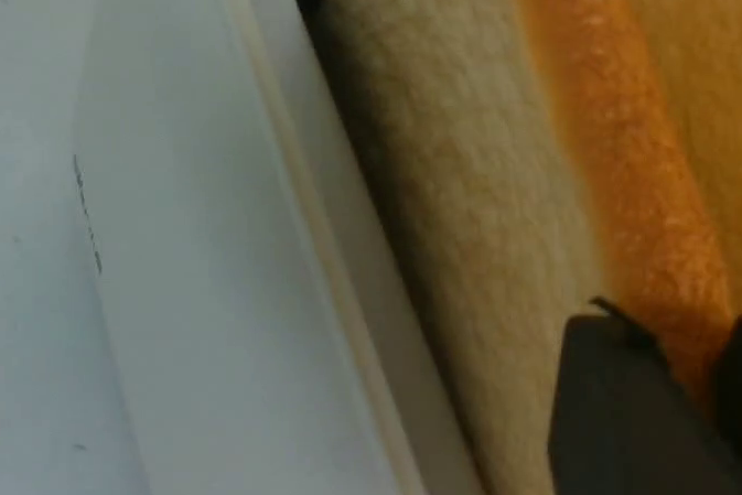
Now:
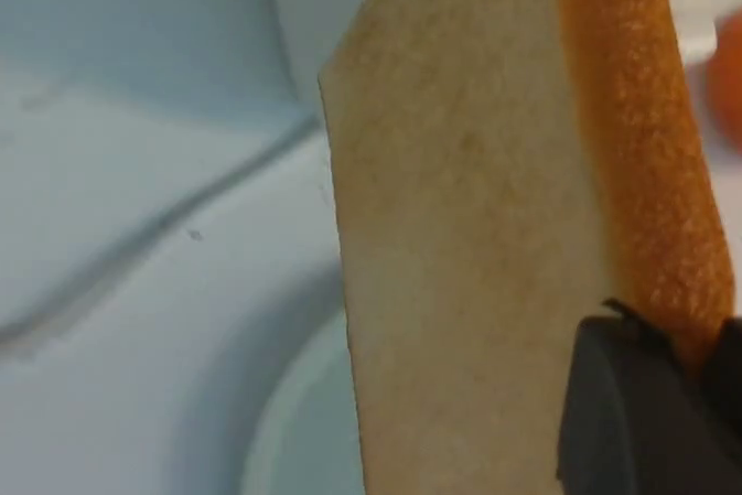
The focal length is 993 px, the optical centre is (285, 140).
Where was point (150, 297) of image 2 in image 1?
out of view
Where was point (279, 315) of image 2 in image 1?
out of view
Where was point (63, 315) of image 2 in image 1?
out of view
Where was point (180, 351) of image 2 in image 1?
out of view
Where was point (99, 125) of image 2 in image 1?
out of view
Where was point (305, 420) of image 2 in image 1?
out of view
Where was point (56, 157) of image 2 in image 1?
out of view
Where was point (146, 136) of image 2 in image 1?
out of view
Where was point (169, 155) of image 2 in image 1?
out of view
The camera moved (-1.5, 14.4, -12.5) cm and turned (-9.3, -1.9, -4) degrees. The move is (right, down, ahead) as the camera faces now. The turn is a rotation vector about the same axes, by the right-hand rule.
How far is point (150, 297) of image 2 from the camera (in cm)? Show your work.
Same point in image 1: out of view, so can't triangulate
Depth ≈ 38.0 cm
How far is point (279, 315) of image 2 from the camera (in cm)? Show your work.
Same point in image 1: out of view, so can't triangulate
Depth ≈ 39.1 cm
